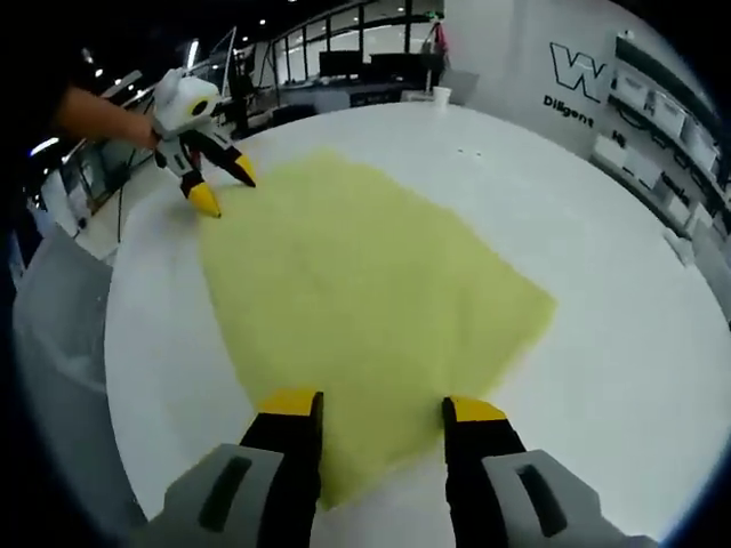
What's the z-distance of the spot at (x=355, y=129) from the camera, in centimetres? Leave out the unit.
43.3
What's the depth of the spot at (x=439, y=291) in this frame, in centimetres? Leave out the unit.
16.3
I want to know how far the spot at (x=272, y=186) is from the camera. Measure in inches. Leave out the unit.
10.5
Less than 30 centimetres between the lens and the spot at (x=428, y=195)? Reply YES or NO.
YES
